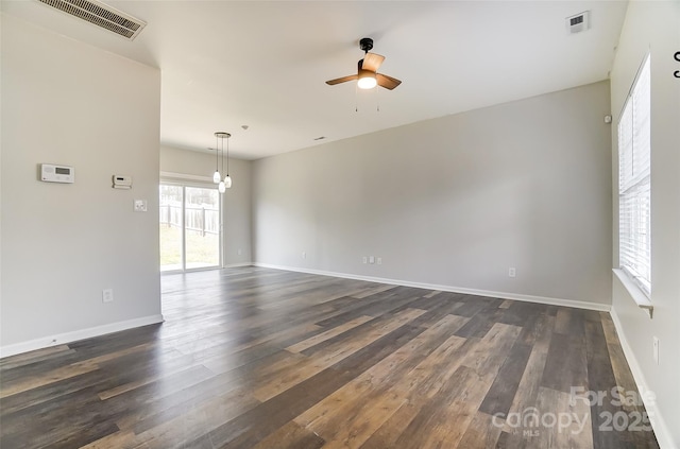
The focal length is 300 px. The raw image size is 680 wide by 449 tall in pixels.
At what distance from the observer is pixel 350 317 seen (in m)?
3.45

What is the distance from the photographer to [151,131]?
3271mm

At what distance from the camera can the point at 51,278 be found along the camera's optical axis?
2.67 metres

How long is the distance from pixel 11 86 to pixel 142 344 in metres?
2.44

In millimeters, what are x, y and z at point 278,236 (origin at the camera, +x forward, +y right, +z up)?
(7434, -1527, -292)

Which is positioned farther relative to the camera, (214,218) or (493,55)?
(214,218)

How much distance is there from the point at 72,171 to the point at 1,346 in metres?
1.56

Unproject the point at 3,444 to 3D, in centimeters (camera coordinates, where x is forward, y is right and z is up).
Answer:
(146, -165, -108)

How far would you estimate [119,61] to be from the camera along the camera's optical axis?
10.0ft

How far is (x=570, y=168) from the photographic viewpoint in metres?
3.80

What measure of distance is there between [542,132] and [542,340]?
2.74m

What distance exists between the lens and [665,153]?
1510 millimetres

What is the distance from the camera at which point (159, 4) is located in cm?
233

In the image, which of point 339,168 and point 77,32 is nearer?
point 77,32

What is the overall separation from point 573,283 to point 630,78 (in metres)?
2.49

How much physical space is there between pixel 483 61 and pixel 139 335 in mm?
4464

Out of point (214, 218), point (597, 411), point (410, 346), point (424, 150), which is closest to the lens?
point (597, 411)

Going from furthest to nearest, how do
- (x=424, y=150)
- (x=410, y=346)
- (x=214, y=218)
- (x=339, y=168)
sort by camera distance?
(x=214, y=218), (x=339, y=168), (x=424, y=150), (x=410, y=346)

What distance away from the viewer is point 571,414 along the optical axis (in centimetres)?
170

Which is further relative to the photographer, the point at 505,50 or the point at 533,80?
the point at 533,80

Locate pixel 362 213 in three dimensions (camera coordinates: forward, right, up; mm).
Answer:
(5832, 448, 208)

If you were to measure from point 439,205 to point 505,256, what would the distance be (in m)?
1.22

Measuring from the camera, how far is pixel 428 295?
4469 mm
